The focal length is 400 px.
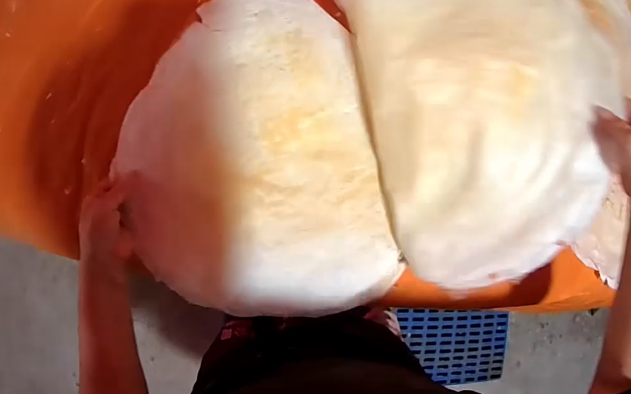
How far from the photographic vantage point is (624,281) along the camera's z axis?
0.31 m

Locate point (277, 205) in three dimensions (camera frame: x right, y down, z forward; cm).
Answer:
(-4.1, 1.0, 42.6)

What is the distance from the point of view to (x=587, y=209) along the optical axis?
1.123 ft

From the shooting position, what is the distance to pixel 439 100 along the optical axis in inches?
14.88

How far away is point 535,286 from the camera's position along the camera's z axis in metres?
0.49

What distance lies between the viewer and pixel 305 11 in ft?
1.39

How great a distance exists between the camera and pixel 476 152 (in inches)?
14.69

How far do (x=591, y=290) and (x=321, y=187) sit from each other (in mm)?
482

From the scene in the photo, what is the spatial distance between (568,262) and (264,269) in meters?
0.42

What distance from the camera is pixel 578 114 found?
34.2 cm

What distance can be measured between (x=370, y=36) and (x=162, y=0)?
0.990ft

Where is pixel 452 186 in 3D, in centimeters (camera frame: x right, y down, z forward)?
(14.1, -0.8, 39.0)

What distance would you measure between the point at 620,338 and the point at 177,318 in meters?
1.15

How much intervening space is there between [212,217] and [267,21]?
22.7 cm

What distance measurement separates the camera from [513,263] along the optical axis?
1.212 feet

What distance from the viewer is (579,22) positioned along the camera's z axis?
329 millimetres

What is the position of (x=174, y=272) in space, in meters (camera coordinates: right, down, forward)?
(-0.153, 0.086, 0.407)

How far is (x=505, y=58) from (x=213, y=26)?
0.32 m
